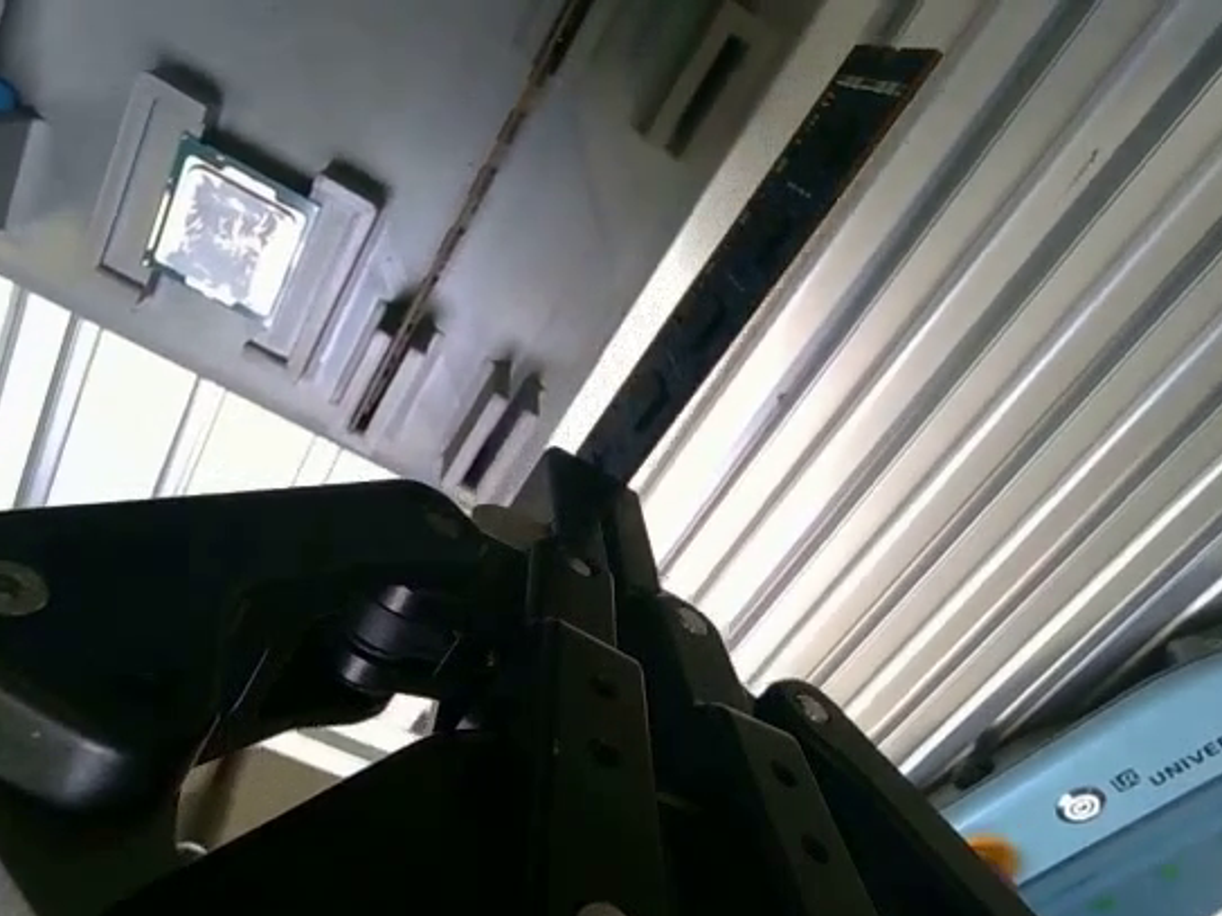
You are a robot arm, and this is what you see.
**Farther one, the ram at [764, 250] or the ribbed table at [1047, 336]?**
the ribbed table

